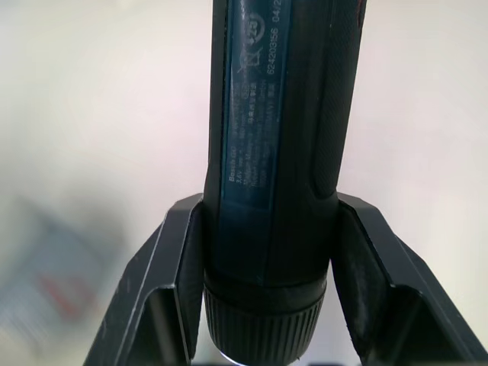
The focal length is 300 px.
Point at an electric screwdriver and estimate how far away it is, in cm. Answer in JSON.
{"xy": [285, 55], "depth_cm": 6.0}
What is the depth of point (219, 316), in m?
0.085
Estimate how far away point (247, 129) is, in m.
0.066
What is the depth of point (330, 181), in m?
0.072
